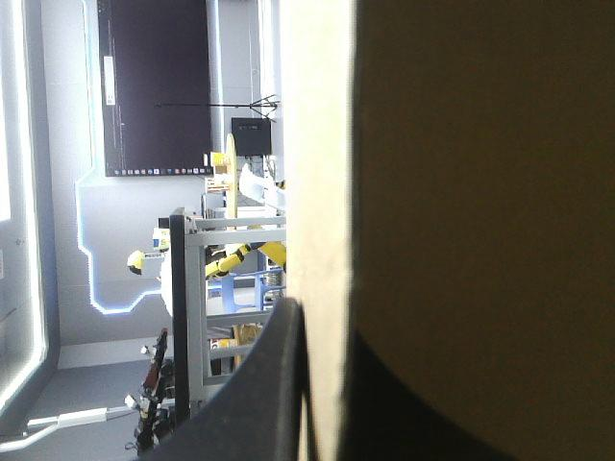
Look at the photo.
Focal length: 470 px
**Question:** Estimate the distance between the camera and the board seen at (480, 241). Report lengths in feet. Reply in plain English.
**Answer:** 0.3ft from the camera.

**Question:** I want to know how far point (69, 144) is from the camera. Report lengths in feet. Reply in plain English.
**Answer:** Roughly 14.1ft from the viewpoint.

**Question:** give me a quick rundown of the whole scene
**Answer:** A plain tan surface fills most of the right side, very close to the camera, with dark gripper parts at the bottom. Behind it on the left is a bright room with a large dark screen, a grey frame, some yellow and black equipment and glowing light strips on the walls.

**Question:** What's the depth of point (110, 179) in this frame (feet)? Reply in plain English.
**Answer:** Looks like 14.3ft.

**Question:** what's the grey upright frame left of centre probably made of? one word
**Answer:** Metal

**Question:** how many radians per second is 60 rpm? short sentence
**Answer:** 60 rpm is about 6.28 rad/s.

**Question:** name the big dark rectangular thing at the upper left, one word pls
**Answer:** Screen

